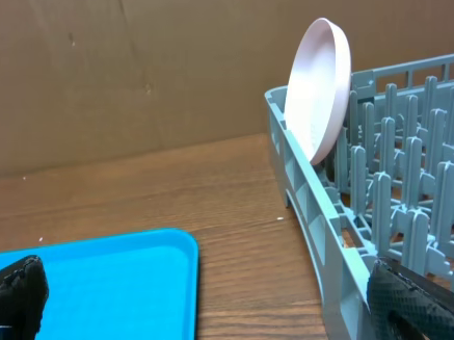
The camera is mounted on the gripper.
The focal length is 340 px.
1. What's the depth of the plate at <318, 84> in this frame?
44cm
2. Tell me which way, left or right, the TCP should go for the plate at <318, 84>.
right
